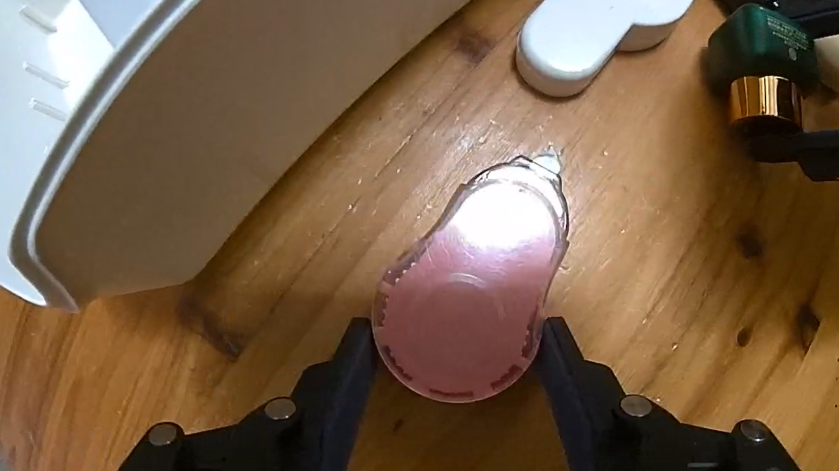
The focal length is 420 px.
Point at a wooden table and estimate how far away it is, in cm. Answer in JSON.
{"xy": [656, 311], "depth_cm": 12.3}
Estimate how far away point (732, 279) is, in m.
0.12
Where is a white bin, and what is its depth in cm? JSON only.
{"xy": [319, 28], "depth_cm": 8.3}
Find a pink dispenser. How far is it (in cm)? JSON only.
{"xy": [467, 298], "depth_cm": 10.9}
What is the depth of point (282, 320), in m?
0.12
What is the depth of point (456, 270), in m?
0.11
